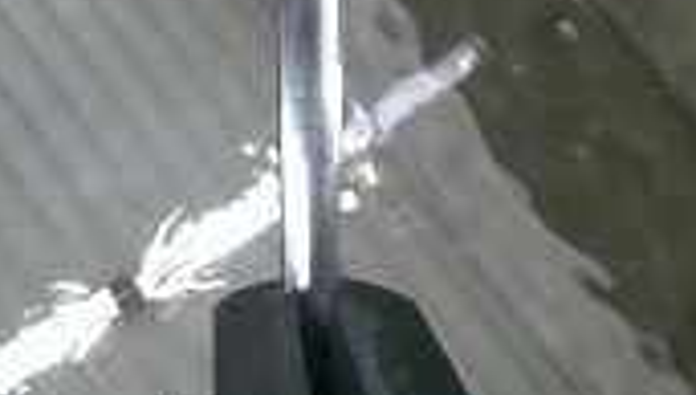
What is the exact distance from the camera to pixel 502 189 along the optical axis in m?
0.218

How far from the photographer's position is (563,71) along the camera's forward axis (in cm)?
18.1

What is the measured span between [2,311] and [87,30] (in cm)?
7.2

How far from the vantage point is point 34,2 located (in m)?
0.209

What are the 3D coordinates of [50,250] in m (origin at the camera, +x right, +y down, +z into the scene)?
(-0.065, 0.011, 0.186)

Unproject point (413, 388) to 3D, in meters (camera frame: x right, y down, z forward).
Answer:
(0.006, 0.017, 0.080)

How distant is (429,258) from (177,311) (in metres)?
0.062

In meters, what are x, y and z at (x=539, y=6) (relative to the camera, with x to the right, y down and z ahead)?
(0.035, -0.036, 0.178)

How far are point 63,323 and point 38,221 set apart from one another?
24mm

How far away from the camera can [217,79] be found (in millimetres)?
215

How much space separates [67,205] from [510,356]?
0.353ft

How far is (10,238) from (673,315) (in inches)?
5.59

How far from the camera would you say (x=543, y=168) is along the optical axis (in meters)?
0.202

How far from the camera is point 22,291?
7.12 inches

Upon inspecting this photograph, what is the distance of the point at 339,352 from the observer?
0.300ft

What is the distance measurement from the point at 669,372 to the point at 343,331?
15.3 centimetres

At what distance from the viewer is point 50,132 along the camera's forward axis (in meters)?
0.197

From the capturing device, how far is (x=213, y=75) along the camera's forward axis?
0.215 m
